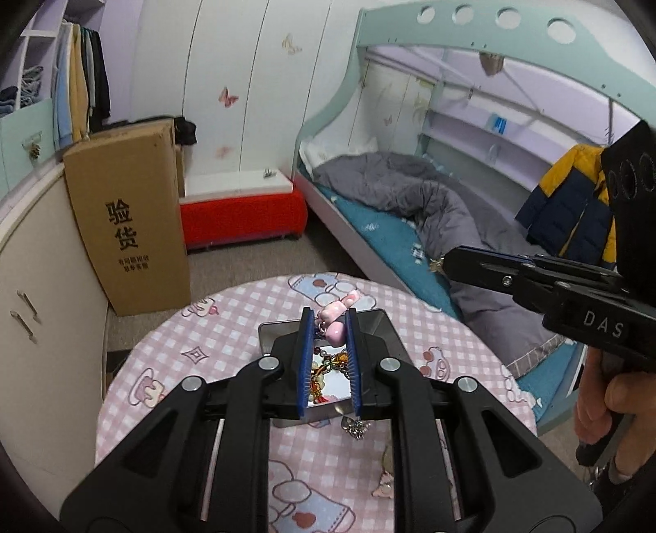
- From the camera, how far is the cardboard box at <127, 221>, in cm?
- Roughly 72.8 centimeters from the viewpoint.
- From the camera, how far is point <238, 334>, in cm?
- Roughly 29.3 centimeters from the viewpoint.
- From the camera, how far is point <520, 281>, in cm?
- Roughly 9.3 centimeters from the viewpoint.
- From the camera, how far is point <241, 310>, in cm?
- Roughly 32.4 centimeters from the viewpoint.
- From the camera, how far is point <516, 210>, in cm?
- Roughly 141.0 centimeters from the viewpoint.
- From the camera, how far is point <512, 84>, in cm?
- Roughly 115.8 centimeters from the viewpoint.
